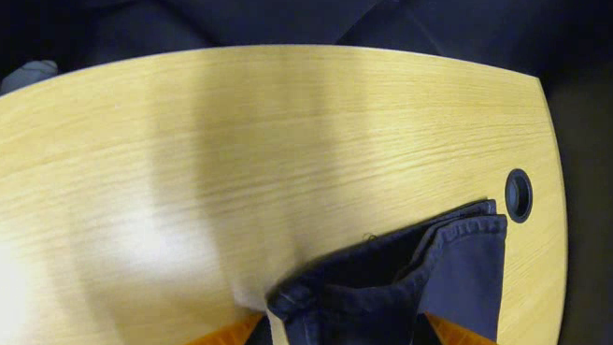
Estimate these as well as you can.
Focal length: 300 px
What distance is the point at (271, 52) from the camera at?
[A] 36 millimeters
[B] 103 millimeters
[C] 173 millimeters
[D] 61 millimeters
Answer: [C]
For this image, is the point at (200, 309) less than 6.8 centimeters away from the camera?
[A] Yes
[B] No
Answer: [B]
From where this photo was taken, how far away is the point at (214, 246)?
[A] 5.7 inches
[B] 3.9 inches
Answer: [A]
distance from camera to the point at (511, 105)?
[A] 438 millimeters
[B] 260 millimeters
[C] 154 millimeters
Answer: [B]
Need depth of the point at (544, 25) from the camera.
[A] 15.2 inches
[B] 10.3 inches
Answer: [B]
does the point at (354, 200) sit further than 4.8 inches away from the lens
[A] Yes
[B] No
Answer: [A]
